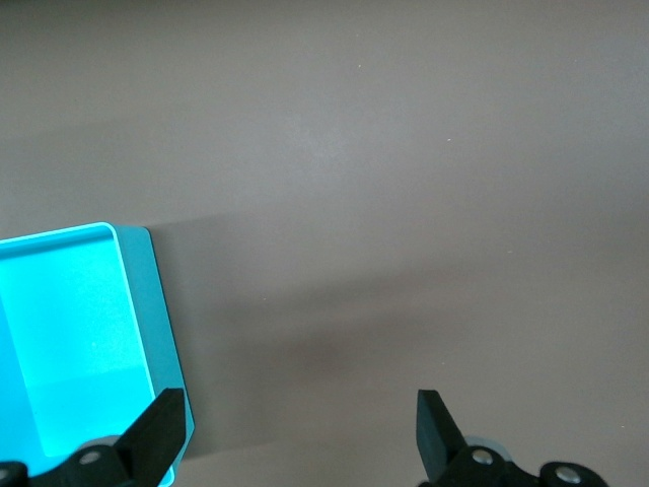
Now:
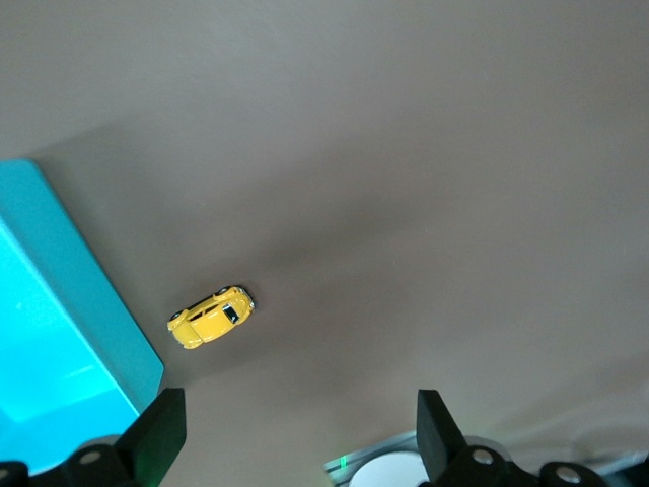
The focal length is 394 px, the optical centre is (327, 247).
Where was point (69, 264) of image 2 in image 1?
[152, 318]
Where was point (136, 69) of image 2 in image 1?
[248, 186]
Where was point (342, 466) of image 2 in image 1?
out of view
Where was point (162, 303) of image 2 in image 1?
[207, 369]
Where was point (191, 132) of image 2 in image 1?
[273, 237]
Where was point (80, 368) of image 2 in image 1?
[118, 413]
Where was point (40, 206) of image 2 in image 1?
[145, 268]
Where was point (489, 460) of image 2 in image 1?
on the gripper
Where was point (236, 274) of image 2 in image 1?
[276, 357]
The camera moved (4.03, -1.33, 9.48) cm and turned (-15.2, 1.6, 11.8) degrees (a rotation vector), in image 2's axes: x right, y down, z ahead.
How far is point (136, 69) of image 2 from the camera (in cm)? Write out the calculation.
Same point in image 1: (248, 186)
Lens distortion: small
Without the rotation = (248, 186) rotated by (15.2, -1.6, -11.8) degrees = (207, 92)
Shift in x = 207 − 136 = 71 px
Pixels from centre = 207 − 327 = -120 px
Depth = (focal length × move right − pixels from centre × move ahead) / shift = (394 × 4.03 − (-120) × 9.48) / 71 = (1587.82 − (-1137.6)) / 71 = 2725.42 / 71 = 38.4 cm
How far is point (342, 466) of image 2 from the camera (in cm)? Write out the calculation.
Same point in image 1: out of view, so can't triangulate
Depth ≈ 60.2 cm
